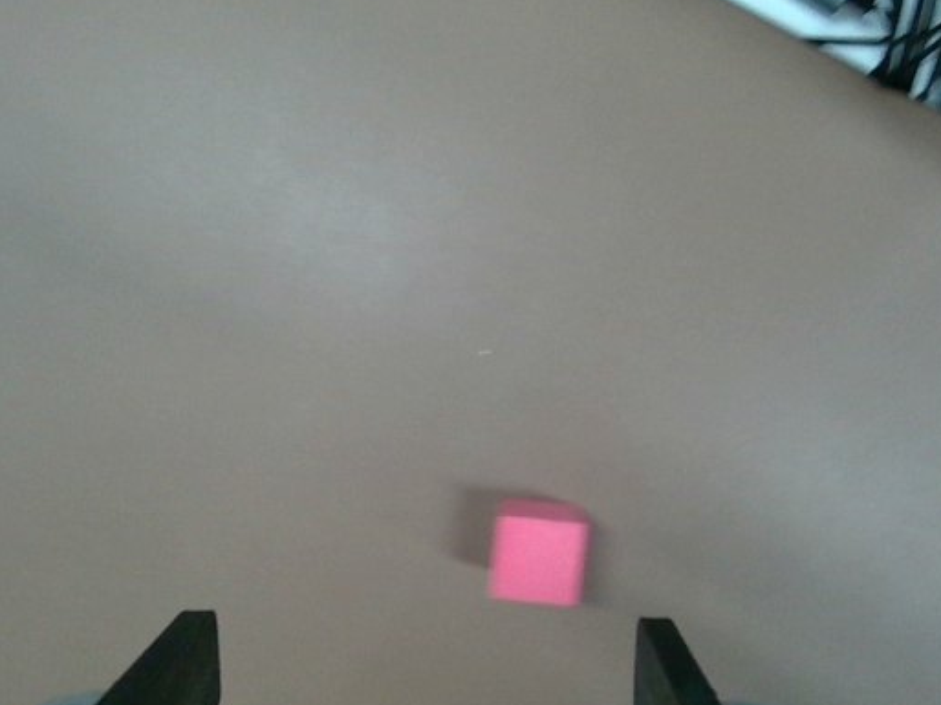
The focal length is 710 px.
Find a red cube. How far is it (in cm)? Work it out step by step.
Location: (537, 555)
Edge pixels: (534, 601), (545, 501)
Size in the image = sqrt((545 - 534)**2 + (601 - 501)**2) = 101 px
True size ~ 7.4 cm
Depth = focal length * true size / size in the image = 710 * 7.4 / 101 = 52.0 cm
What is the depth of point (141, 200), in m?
0.56
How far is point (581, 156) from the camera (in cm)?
53.5
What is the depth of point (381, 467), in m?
0.56
